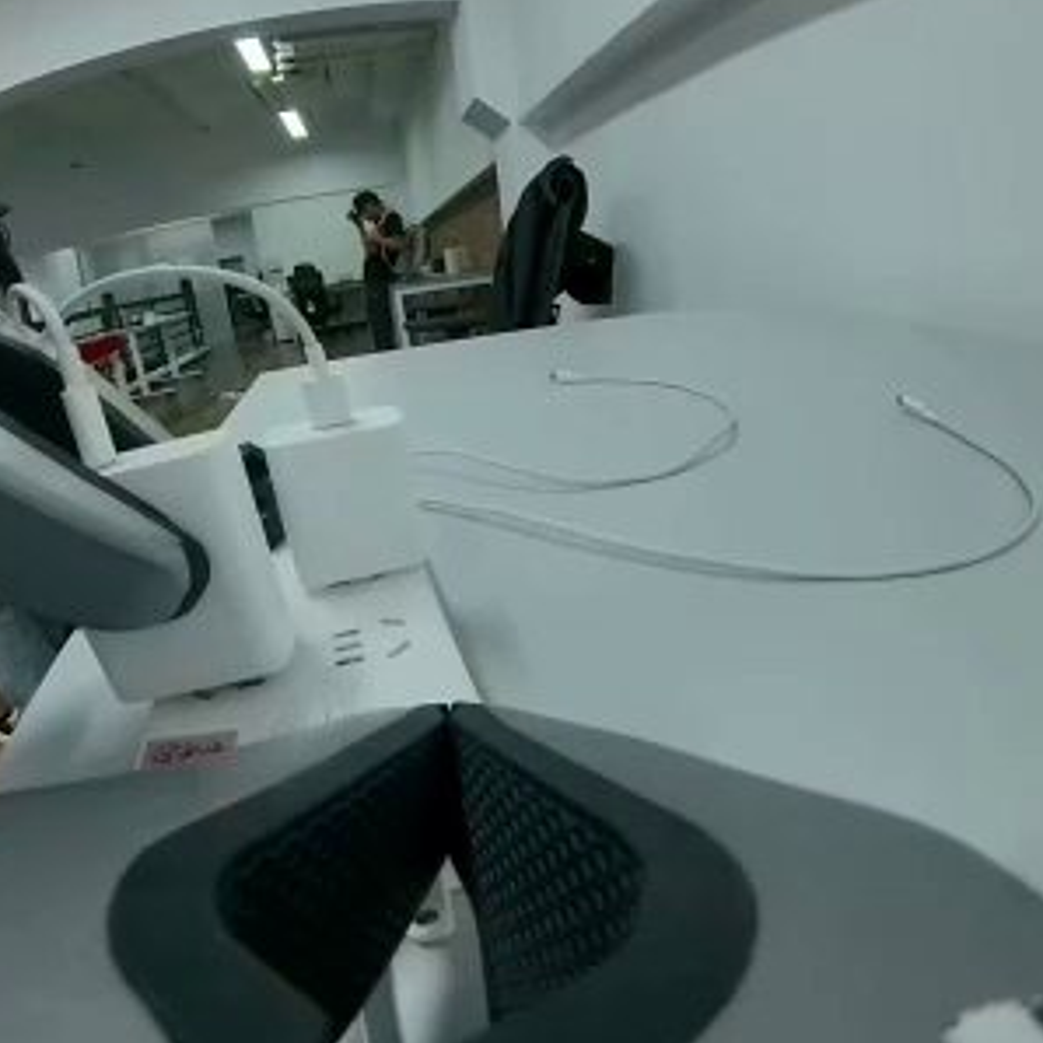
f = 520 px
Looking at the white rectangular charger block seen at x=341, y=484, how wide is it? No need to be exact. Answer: about 46 mm
